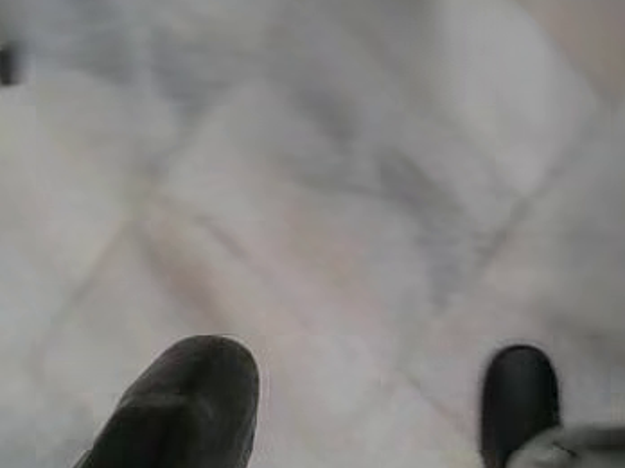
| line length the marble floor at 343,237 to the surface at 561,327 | 21.0 cm |
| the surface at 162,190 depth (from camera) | 69.6 cm |
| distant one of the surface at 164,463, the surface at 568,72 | the surface at 568,72 |
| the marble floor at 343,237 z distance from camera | 66.4 cm |
